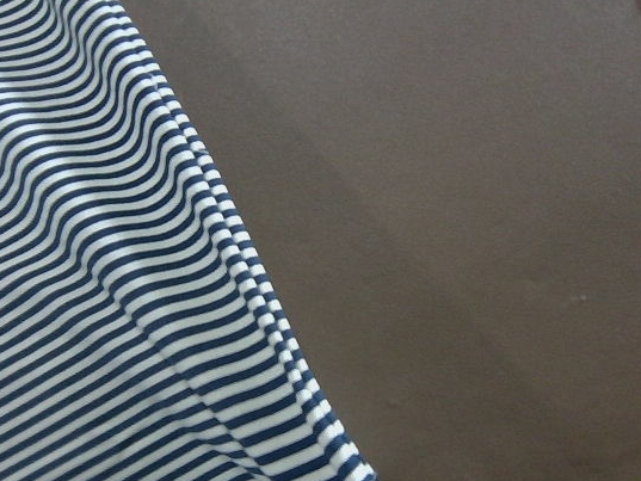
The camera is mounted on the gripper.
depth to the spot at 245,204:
21.4 cm
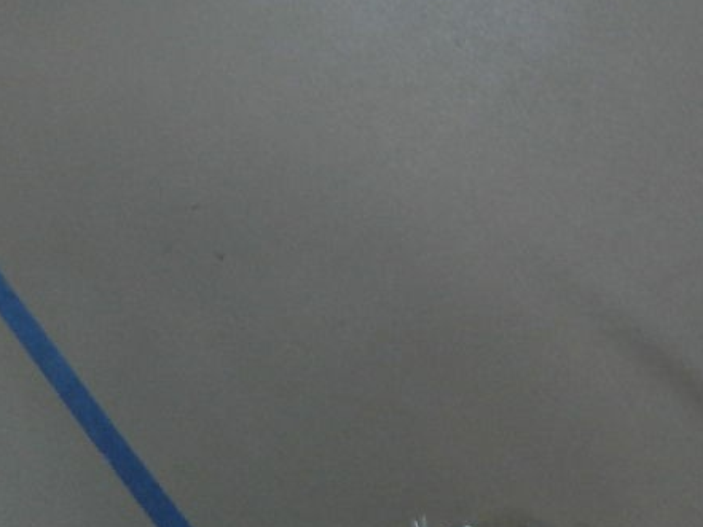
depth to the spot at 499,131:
23.9 cm
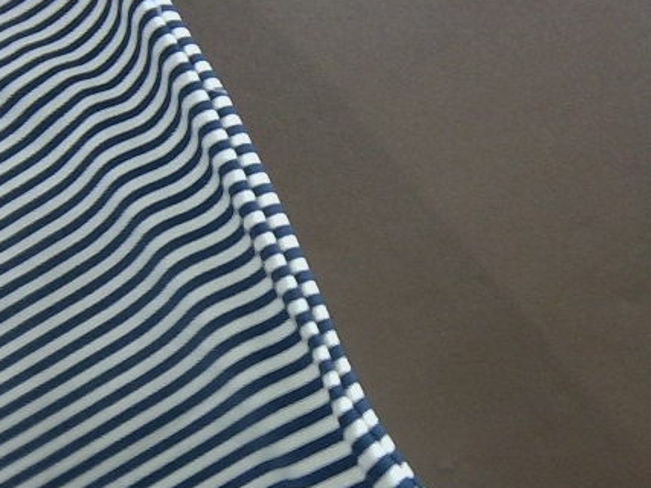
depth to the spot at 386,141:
20.3 cm
